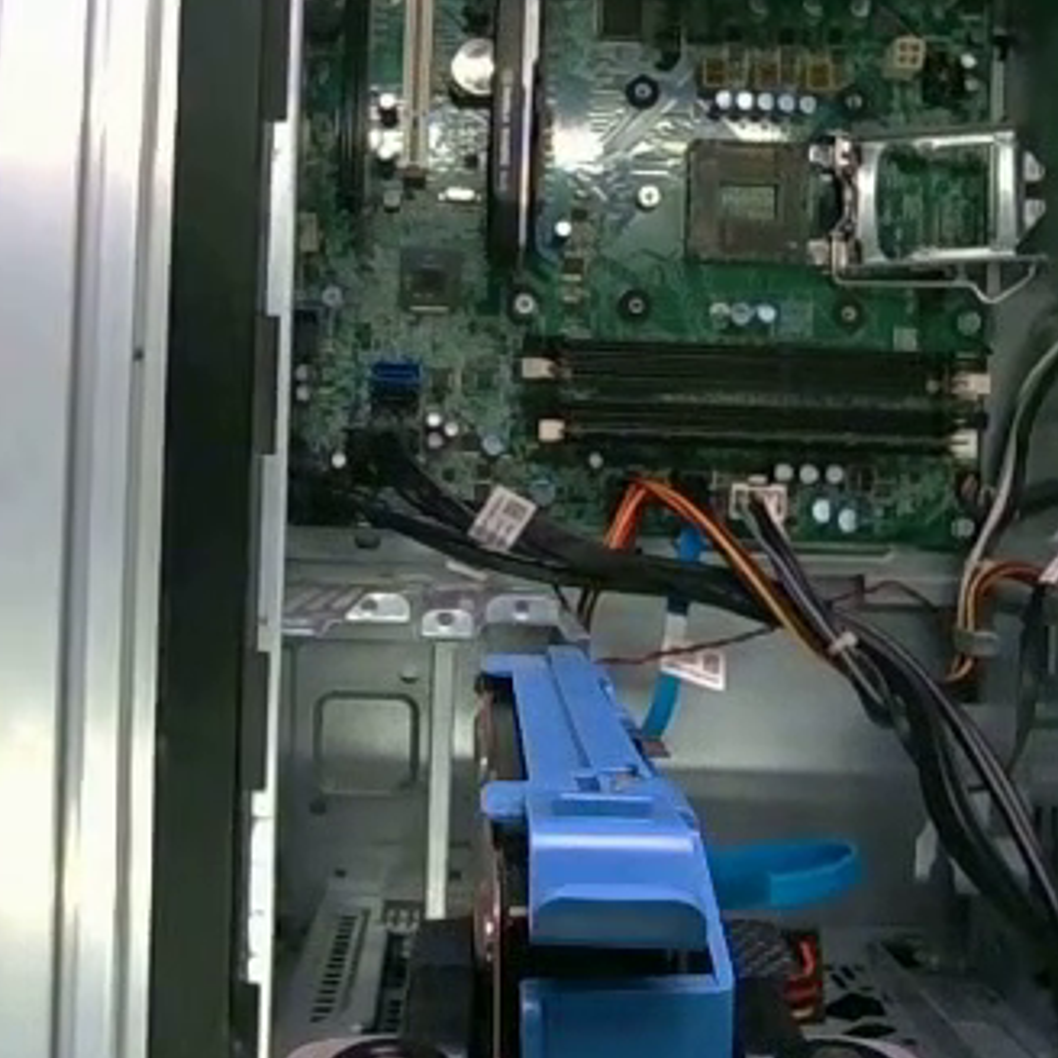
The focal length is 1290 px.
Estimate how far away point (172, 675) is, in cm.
28.4
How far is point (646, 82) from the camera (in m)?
0.445
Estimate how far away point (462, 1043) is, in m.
0.117
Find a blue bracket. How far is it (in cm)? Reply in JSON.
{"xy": [624, 1049], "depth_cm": 12.1}
